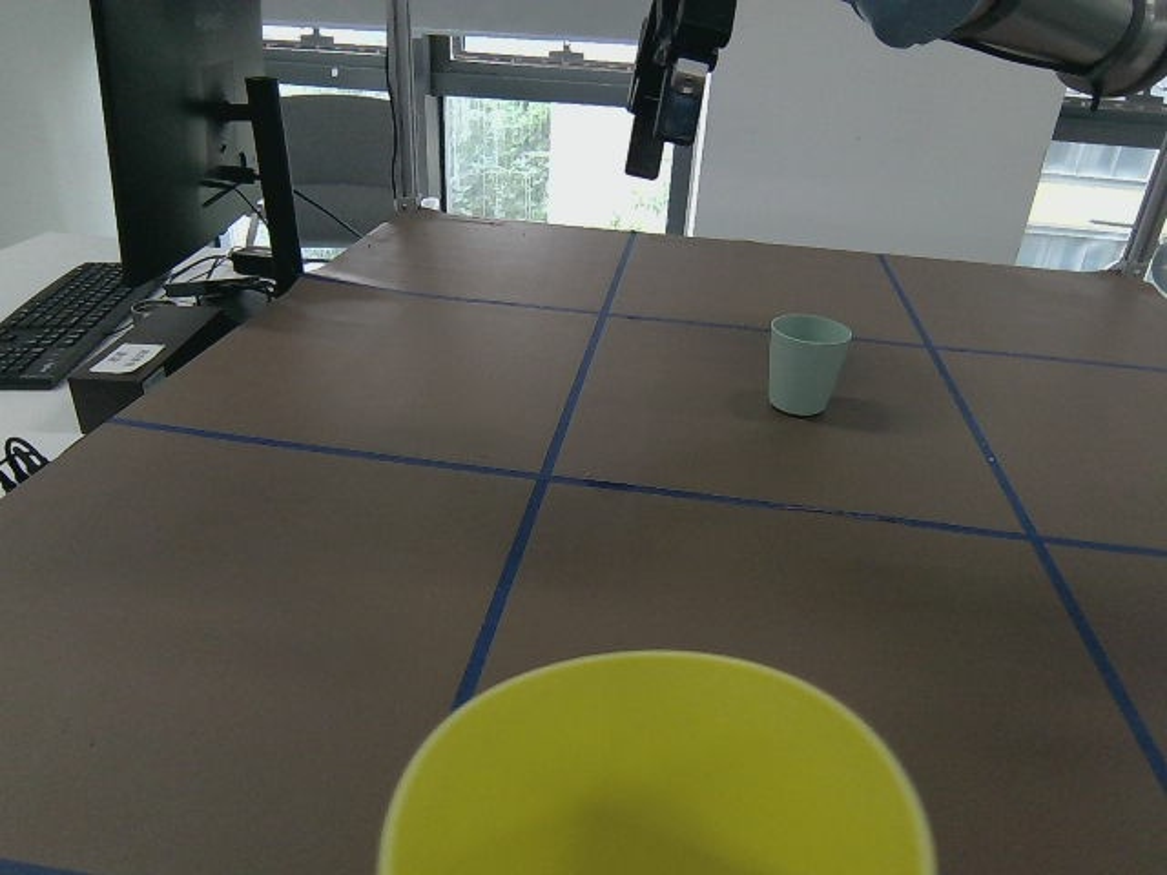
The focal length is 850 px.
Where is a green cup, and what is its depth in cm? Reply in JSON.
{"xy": [808, 345], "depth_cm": 80.0}
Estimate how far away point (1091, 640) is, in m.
0.575
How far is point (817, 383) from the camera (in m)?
0.821
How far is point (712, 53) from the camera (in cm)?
41.3
